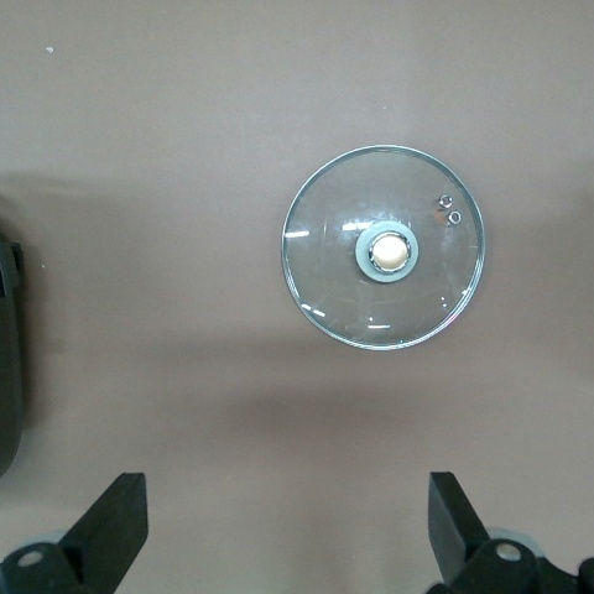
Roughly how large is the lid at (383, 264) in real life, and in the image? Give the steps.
Actual span ≈ 23.9 cm
Edges: (383, 146), (383, 349)
Span in the image = 349 − 146 = 203 px
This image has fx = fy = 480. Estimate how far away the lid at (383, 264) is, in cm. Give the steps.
Depth = focal length × actual span ÷ span in the image = 480 × 23.9 ÷ 203 = 56.5 cm
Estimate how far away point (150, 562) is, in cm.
63.0
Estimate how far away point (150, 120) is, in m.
0.546
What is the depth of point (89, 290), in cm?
57.6
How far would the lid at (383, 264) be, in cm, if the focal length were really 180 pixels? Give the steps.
Depth = focal length × actual span ÷ span in the image = 180 × 23.9 ÷ 203 = 21.2 cm
